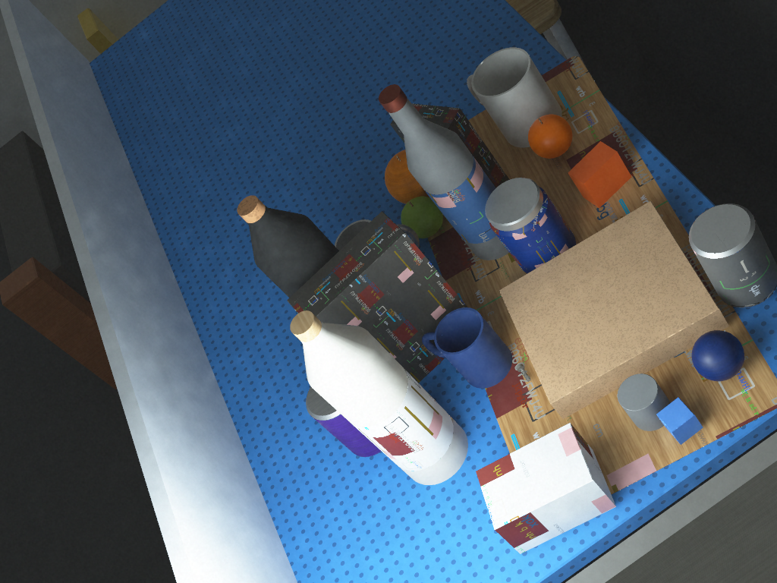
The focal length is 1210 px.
The range from the camera to the bottle at <446, 174> is 1.5 meters.
Measured from the camera, the cylinder at <643, 401> is 1.3 meters away.
The camera sees the spot at pixel <521, 486> at a depth of 1.3 meters.
The block at <599, 174> sits 1.6 meters from the camera.
